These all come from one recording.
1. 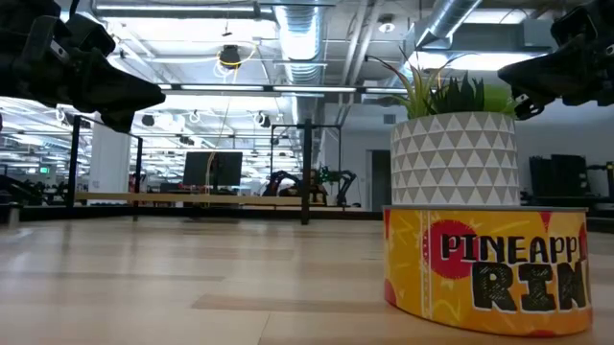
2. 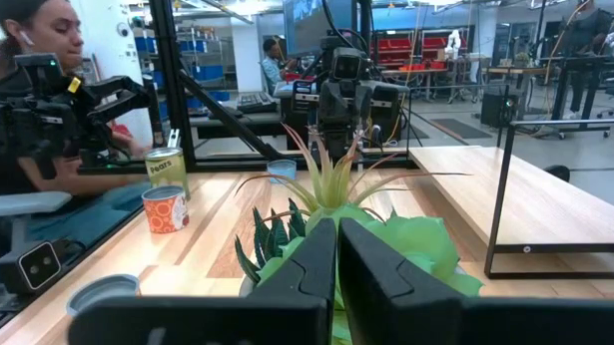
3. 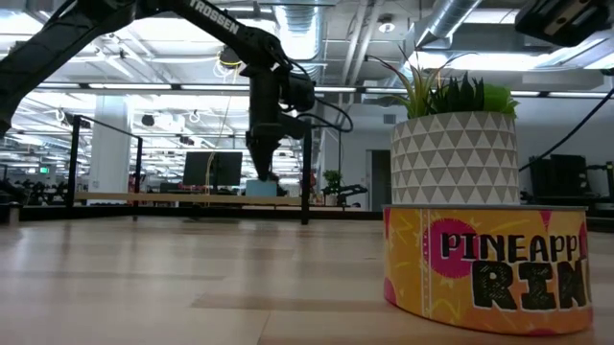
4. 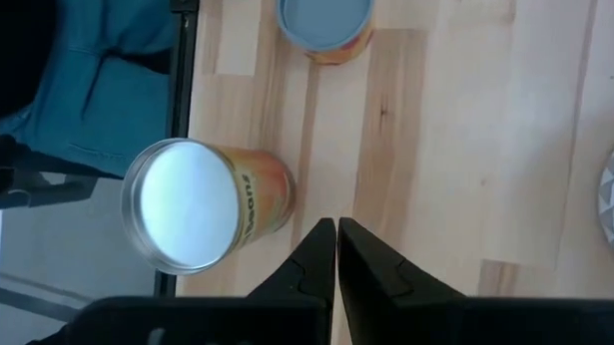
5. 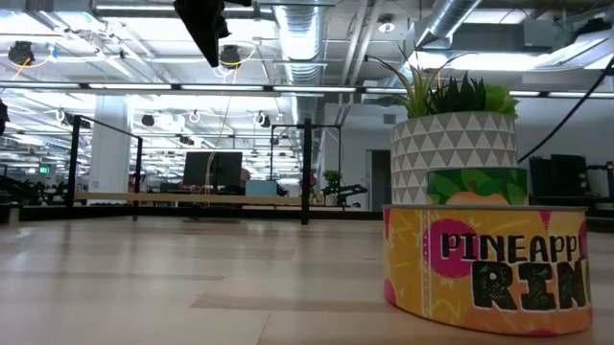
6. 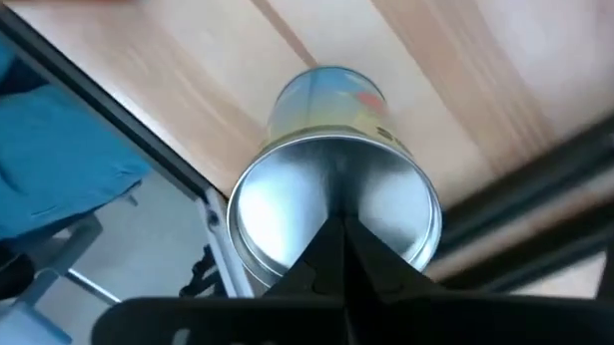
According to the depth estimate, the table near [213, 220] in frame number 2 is 0.52 m from the camera.
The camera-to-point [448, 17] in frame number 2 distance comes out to 3.41 m.
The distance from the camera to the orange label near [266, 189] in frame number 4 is 0.19 m.
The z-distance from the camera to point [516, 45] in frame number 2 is 3.34 m.
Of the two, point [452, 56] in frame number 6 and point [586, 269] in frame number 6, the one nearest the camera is point [452, 56] in frame number 6.
